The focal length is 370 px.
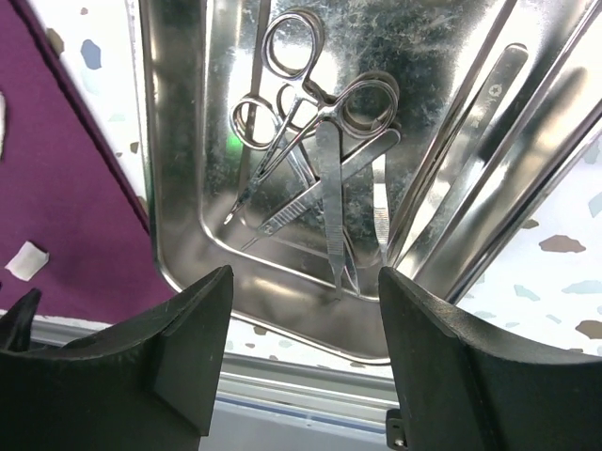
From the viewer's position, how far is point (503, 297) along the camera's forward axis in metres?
0.223

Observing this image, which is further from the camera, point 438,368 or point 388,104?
point 388,104

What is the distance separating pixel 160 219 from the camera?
0.639ft

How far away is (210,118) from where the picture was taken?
0.196m

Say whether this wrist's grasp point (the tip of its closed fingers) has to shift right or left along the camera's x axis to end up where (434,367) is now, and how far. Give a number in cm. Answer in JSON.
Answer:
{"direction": "right", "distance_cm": 3.0}

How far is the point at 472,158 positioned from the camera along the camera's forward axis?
0.560 ft

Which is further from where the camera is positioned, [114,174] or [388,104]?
[114,174]

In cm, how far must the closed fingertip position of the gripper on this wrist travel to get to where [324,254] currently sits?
8.8

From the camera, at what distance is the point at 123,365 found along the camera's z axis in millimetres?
63

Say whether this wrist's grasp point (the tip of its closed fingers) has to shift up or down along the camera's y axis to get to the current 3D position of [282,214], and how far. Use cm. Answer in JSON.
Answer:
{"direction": "up", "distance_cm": 2.8}

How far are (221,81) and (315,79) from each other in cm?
4.8

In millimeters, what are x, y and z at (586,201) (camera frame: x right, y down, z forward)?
(131, -14, 172)

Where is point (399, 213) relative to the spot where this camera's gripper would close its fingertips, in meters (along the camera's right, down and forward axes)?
(0.051, -0.027, 0.051)

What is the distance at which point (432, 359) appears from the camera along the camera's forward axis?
0.283ft

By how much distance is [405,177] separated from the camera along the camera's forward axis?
18.6cm

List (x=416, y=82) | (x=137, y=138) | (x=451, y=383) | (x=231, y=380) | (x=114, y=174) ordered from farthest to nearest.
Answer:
(x=231, y=380)
(x=114, y=174)
(x=137, y=138)
(x=416, y=82)
(x=451, y=383)

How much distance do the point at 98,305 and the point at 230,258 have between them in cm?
18.7

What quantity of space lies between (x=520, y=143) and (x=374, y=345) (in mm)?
140

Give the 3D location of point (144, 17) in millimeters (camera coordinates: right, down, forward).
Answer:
(-57, -75, 128)

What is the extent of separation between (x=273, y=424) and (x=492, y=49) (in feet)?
1.448

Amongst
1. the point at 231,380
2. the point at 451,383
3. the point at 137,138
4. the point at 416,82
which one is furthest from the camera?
the point at 231,380

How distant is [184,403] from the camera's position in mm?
93

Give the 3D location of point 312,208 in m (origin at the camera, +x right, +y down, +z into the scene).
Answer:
(0.002, -0.013, 0.212)

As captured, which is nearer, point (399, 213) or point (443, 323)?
point (443, 323)

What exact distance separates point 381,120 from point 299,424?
1.227 ft

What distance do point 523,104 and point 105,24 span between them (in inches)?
7.72

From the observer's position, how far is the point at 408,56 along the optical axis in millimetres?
151
